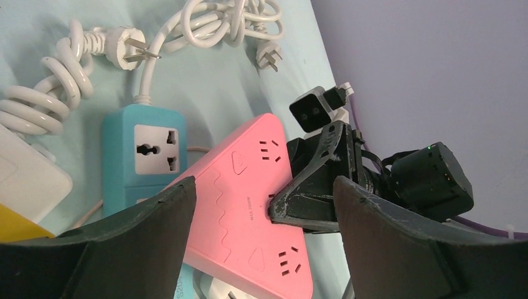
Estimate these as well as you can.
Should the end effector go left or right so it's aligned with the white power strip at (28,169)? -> left
